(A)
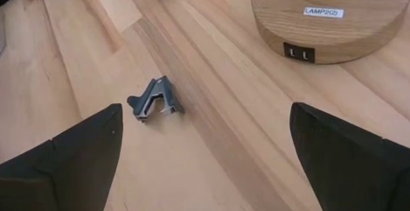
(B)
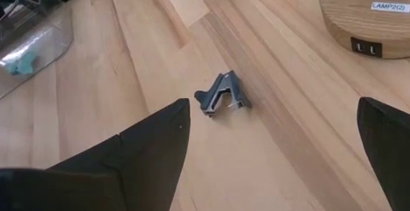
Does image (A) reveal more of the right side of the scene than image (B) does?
yes

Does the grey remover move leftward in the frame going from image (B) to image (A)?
yes

